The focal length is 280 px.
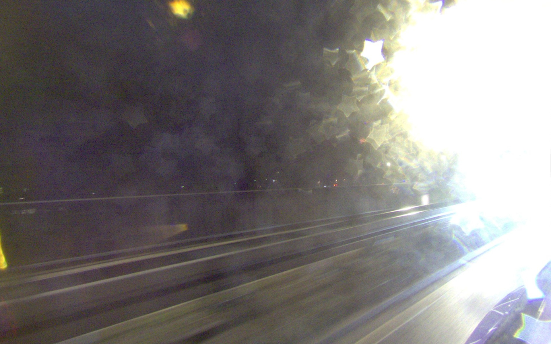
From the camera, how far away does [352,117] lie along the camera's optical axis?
9918 millimetres

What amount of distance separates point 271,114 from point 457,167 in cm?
4092

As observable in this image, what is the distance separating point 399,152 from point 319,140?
4.07m

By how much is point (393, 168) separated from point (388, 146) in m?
2.20

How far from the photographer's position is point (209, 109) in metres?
75.5

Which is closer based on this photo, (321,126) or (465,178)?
(321,126)

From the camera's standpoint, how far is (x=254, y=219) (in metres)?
13.7

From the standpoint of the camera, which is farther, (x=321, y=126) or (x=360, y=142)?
(x=321, y=126)

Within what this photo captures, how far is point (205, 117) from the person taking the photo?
76243 millimetres

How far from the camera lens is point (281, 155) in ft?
47.8

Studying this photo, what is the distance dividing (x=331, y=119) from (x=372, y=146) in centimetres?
406

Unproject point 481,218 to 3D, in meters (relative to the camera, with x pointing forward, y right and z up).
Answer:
(7.70, 5.68, -1.31)

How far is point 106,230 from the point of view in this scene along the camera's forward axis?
21974 mm

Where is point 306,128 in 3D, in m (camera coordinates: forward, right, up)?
(15.19, 1.83, 2.06)

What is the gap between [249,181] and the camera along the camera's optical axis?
17.5 meters

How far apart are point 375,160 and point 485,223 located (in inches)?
260

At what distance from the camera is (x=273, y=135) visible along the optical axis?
51.5 ft

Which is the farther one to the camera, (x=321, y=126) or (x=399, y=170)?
(x=321, y=126)

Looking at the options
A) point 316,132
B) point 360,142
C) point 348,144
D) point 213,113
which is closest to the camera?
point 360,142

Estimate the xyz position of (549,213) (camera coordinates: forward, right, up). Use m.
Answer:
(8.85, 8.62, -1.35)

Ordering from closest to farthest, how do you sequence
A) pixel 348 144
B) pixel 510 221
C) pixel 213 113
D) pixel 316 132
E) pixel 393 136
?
1. pixel 510 221
2. pixel 393 136
3. pixel 348 144
4. pixel 316 132
5. pixel 213 113

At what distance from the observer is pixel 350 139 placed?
1098 centimetres

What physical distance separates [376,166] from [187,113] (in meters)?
65.9
